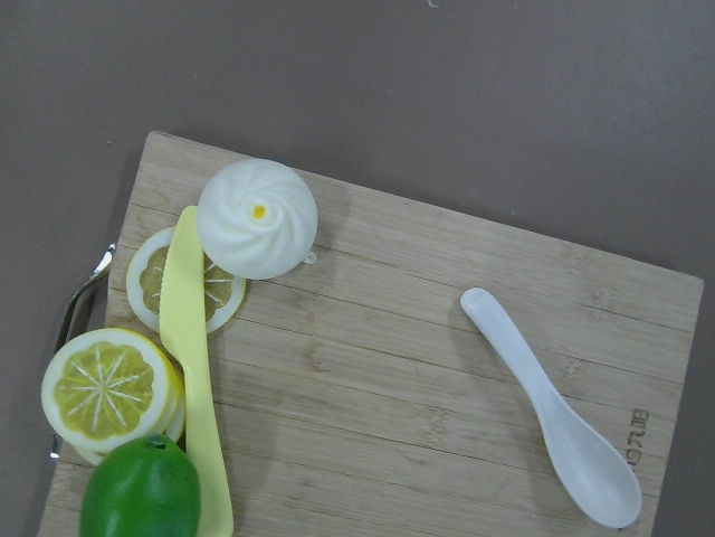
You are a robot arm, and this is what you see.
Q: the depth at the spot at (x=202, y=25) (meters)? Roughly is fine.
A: About 0.29 m
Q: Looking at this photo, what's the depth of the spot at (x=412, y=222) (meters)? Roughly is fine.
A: About 0.29 m
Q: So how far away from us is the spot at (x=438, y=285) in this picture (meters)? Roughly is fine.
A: About 0.29 m
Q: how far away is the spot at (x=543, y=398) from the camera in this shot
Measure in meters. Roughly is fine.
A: About 0.28 m
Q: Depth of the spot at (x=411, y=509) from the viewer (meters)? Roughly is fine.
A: About 0.28 m
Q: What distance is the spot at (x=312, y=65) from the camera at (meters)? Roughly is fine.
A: About 0.30 m
